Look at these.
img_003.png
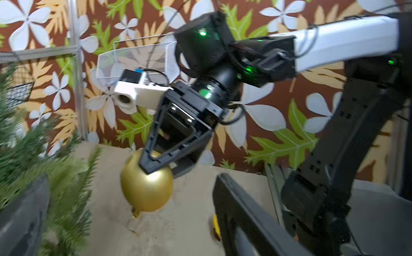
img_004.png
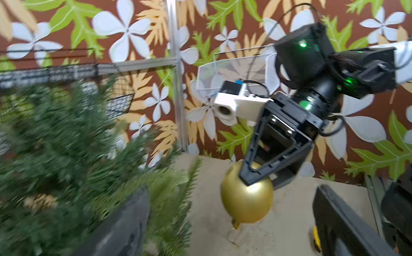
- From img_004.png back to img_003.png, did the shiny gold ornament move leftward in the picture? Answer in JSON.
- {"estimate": "yes"}
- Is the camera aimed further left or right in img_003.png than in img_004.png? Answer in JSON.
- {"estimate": "right"}
